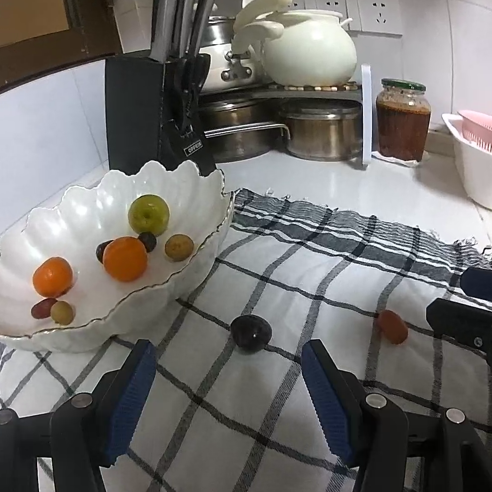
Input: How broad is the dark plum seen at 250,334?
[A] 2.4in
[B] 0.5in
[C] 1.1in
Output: [C] 1.1in
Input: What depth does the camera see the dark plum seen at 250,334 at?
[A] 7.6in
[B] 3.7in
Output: [A] 7.6in
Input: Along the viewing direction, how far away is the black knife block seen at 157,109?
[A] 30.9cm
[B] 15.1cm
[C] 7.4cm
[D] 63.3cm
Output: [A] 30.9cm
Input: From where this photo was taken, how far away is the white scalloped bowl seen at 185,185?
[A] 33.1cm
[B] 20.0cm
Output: [A] 33.1cm
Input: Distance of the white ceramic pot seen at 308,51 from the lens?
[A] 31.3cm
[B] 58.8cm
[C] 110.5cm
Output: [A] 31.3cm
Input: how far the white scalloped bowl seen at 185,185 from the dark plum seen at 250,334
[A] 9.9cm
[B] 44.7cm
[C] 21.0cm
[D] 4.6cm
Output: [C] 21.0cm
